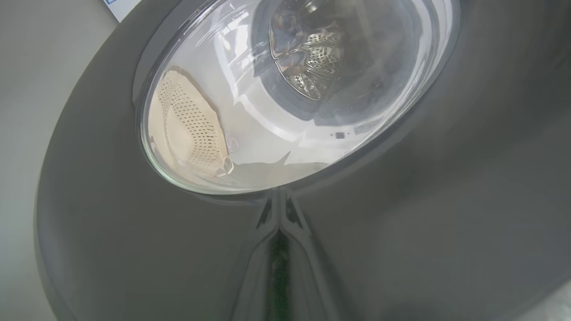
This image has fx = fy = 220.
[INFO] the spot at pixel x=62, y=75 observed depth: 0.375 m
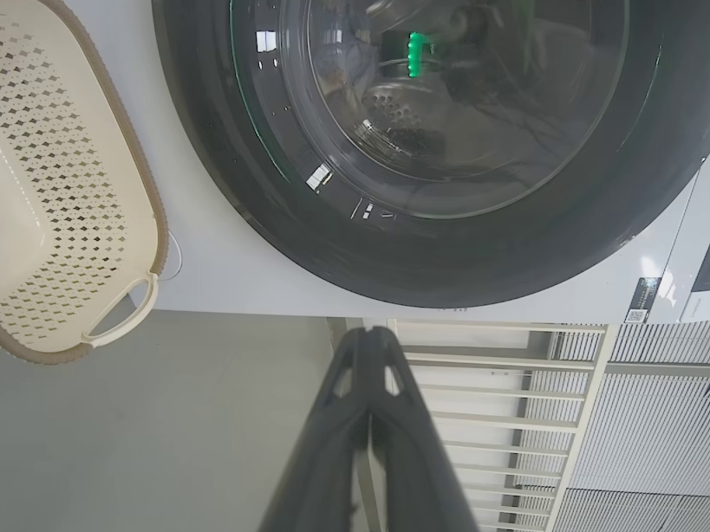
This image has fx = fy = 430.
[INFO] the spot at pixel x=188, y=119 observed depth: 0.375 m
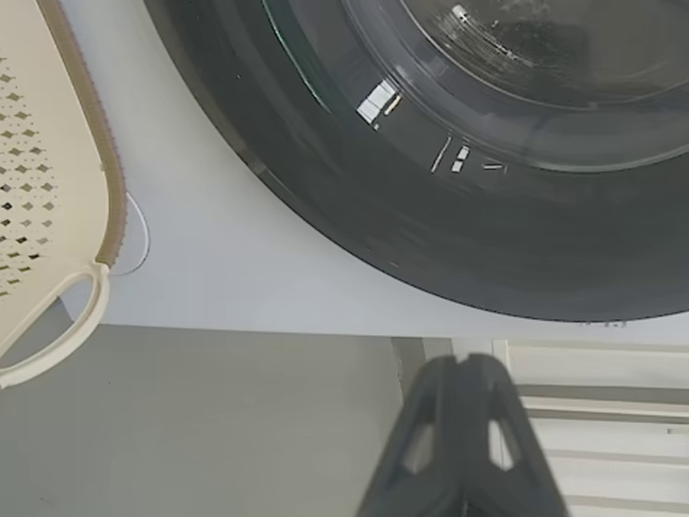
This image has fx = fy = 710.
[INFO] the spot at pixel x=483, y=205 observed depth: 0.408 m
